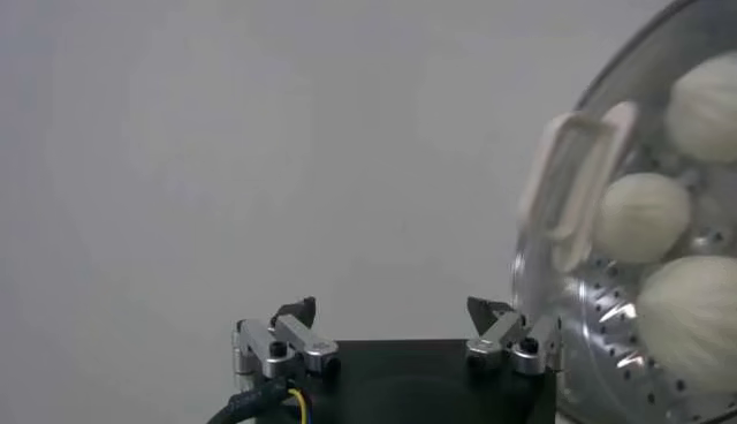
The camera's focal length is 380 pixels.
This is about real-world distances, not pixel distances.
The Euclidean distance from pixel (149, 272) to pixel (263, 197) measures 203 millimetres.
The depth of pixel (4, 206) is 550 millimetres.
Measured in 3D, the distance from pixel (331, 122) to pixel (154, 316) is 392 millimetres.
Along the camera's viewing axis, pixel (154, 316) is 562 millimetres out.
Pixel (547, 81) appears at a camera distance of 575 millimetres.
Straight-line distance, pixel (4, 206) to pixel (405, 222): 593 millimetres.
